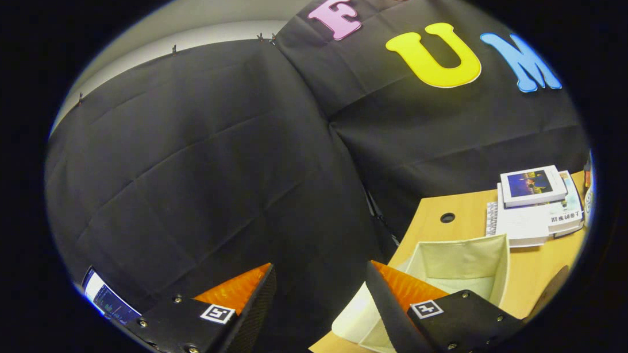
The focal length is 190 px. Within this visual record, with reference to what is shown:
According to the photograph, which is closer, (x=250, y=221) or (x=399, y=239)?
(x=250, y=221)

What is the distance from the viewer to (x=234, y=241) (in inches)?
21.46

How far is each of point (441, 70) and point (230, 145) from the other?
0.82m

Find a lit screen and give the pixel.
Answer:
(110, 302)

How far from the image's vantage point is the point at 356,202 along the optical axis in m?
0.92

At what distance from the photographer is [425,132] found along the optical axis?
65.5cm

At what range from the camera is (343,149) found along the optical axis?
36.61 inches

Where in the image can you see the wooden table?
[527,271]

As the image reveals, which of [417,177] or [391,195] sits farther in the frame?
[391,195]

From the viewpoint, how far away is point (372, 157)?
89.8 centimetres

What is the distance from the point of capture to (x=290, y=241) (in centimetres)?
68.0

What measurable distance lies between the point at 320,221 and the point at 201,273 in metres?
0.53

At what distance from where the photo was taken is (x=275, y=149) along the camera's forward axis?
0.70m

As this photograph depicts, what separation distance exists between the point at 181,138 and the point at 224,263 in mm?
488

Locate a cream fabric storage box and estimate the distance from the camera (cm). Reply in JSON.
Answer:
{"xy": [463, 259], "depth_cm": 24.2}

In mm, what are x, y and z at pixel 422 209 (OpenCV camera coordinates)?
(441, 145, 671)

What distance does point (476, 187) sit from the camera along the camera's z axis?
565mm

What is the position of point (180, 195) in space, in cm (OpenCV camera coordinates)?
(-40.5, 5.5, 46.7)

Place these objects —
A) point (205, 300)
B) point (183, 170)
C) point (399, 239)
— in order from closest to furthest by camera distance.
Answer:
point (205, 300) < point (183, 170) < point (399, 239)

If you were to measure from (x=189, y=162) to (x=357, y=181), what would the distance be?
76.3cm
